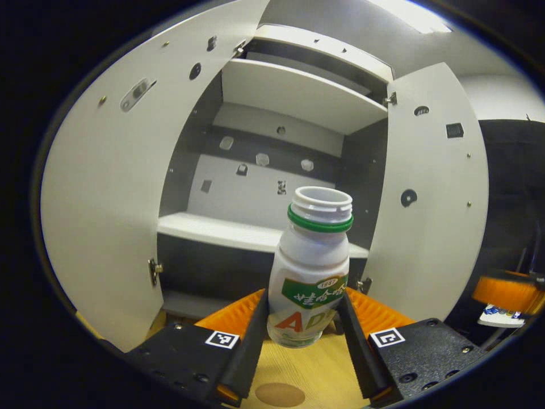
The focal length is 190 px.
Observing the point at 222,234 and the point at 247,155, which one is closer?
the point at 222,234

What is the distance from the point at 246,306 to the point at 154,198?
241 millimetres

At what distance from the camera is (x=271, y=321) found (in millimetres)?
120

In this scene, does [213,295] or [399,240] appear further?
[213,295]

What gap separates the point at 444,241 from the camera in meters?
0.191

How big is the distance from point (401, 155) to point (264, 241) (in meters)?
0.380

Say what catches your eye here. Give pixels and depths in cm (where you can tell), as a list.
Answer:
- wooden tabletop [300,369]
- cabinet [283,187]: 61.7 cm
- bottle [311,267]: 8.7 cm

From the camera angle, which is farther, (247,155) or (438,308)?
(247,155)

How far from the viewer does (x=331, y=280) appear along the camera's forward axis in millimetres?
88

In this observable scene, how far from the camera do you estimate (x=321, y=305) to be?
94mm

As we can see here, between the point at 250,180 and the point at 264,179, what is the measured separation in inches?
1.89

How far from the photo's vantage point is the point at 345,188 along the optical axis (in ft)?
1.894

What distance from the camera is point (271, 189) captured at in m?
0.610

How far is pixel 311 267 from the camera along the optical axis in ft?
0.285

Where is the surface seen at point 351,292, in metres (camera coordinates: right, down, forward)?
(0.057, 0.076, 0.112)

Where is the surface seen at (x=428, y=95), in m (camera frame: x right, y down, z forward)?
(0.349, -0.308, 0.229)

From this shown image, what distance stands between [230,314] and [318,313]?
0.057 m

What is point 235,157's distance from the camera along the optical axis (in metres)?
0.569
